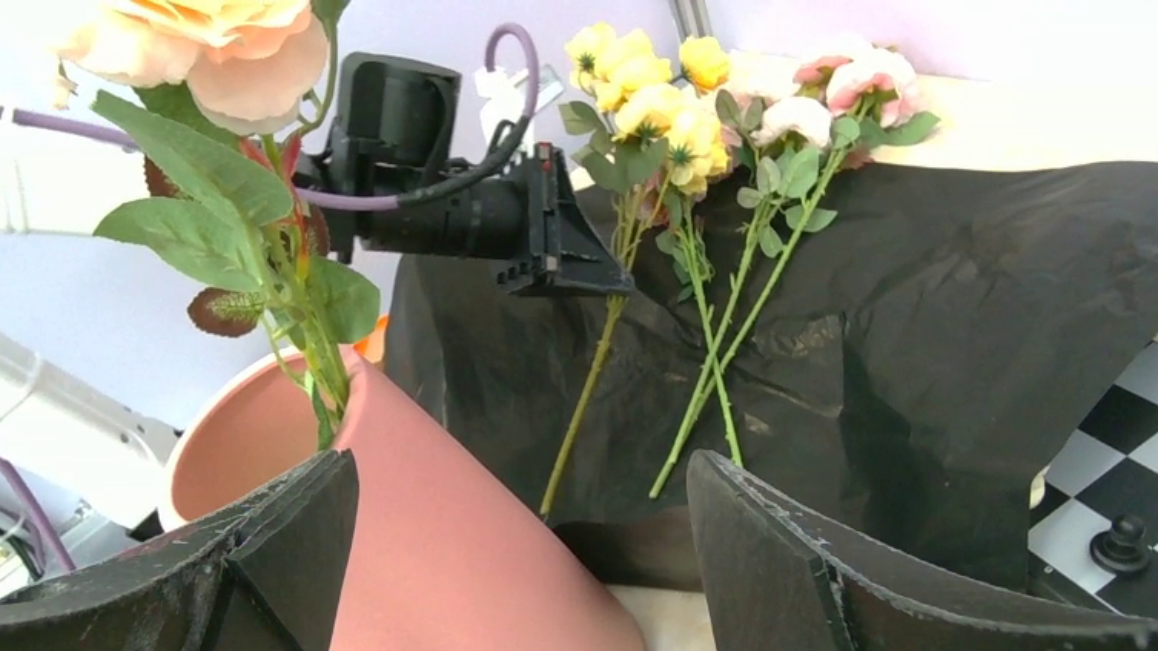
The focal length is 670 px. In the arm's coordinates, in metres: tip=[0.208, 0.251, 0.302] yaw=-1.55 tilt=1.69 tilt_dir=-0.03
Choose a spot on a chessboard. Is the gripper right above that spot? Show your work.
Chessboard: at (1115, 475)
Going straight down, the gripper lands: below the image
Gap right in the image ≈ 0.214 m
Gap up in the image ≈ 0.109 m
Image right, in the arm's axes = (cos(yaw), sin(yaw)) = (cos(-1.55), sin(-1.55)) = (0.021, -1.000)
Image up, in the arm's axes = (-sin(yaw), cos(yaw)) = (1.000, 0.021)
Move = gap right × image right + gap up × image up = 0.214 × (0.021, -1.000) + 0.109 × (1.000, 0.021) = (0.113, -0.212) m
Goal = tip + move = (0.208, 0.251) + (0.113, -0.212) = (0.321, 0.039) m
Distance to move = √(0.113² + (-0.212)²) = 0.240 m
Lined up (within 0.02 m)? 0.240 ≥ 0.02, so no
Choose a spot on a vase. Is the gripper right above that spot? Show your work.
Vase: at (487, 637)
Going straight down, the gripper lands: below the image
Gap right in the image ≈ -0.070 m
Gap up in the image ≈ 0.029 m
Image right, in the arm's axes = (cos(yaw), sin(yaw)) = (cos(-1.55), sin(-1.55)) = (0.021, -1.000)
Image up, in the arm's axes = (-sin(yaw), cos(yaw)) = (1.000, 0.021)
Move = gap right × image right + gap up × image up = -0.070 × (0.021, -1.000) + 0.029 × (1.000, 0.021) = (0.028, 0.071) m
Goal = tip + move = (0.208, 0.251) + (0.028, 0.071) = (0.236, 0.322) m
Distance to move = √(0.028² + 0.071²) = 0.076 m
Lined up (within 0.02 m)? 0.076 ≥ 0.02, so no
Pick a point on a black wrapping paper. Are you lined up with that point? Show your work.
Black wrapping paper: at (983, 290)
Going straight down, the gripper lands: below the image
Gap right in the image ≈ 0.216 m
Gap up in the image ≈ 0.244 m
Image right, in the arm's axes = (cos(yaw), sin(yaw)) = (cos(-1.55), sin(-1.55)) = (0.021, -1.000)
Image up, in the arm's axes = (-sin(yaw), cos(yaw)) = (1.000, 0.021)
Move = gap right × image right + gap up × image up = 0.216 × (0.021, -1.000) + 0.244 × (1.000, 0.021) = (0.249, -0.211) m
Goal = tip + move = (0.208, 0.251) + (0.249, -0.211) = (0.457, 0.040) m
Distance to move = √(0.249² + (-0.211)²) = 0.326 m
Lined up (within 0.02 m)? 0.326 ≥ 0.02, so no
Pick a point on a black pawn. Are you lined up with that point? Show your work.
Black pawn: at (1120, 551)
Going straight down, the gripper lands: below the image
Gap right in the image ≈ 0.191 m
Gap up in the image ≈ 0.066 m
Image right, in the arm's axes = (cos(yaw), sin(yaw)) = (cos(-1.55), sin(-1.55)) = (0.021, -1.000)
Image up, in the arm's axes = (-sin(yaw), cos(yaw)) = (1.000, 0.021)
Move = gap right × image right + gap up × image up = 0.191 × (0.021, -1.000) + 0.066 × (1.000, 0.021) = (0.070, -0.190) m
Goal = tip + move = (0.208, 0.251) + (0.070, -0.190) = (0.278, 0.061) m
Distance to move = √(0.070² + (-0.190)²) = 0.202 m
Lined up (within 0.02 m)? 0.202 ≥ 0.02, so no
